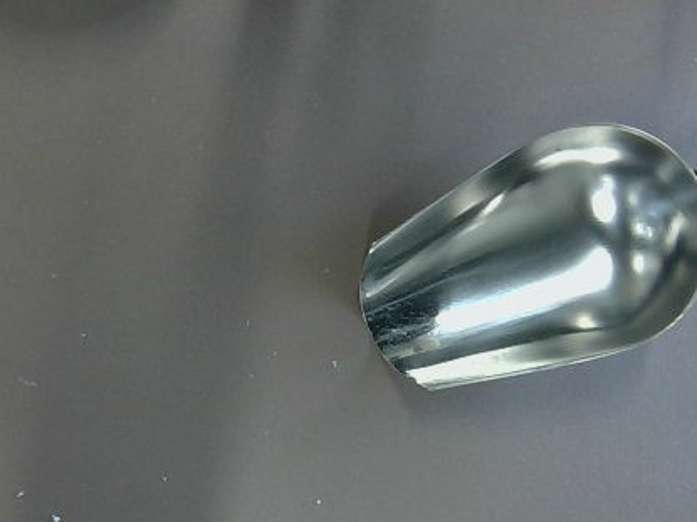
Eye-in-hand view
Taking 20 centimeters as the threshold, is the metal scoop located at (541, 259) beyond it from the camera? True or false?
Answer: True
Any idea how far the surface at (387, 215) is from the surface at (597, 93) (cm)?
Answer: 11.5
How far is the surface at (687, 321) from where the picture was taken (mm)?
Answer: 365
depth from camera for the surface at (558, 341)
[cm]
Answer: 33.6
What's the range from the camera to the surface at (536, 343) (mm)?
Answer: 338
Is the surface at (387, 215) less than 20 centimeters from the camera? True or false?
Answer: False
